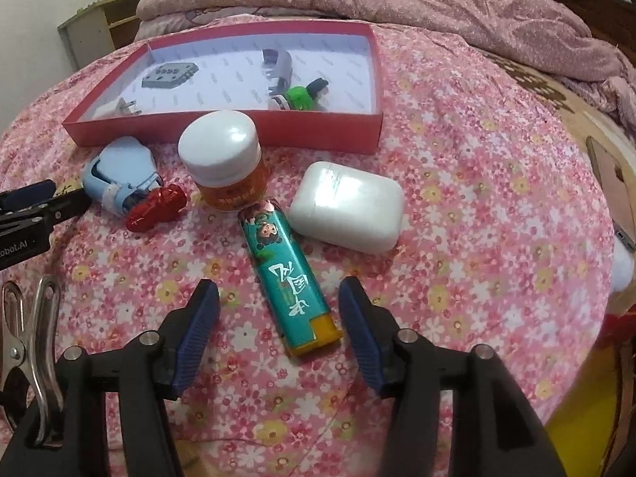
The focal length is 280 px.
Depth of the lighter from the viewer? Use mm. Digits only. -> 112
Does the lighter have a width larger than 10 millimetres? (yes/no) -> yes
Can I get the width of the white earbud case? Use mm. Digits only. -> 52
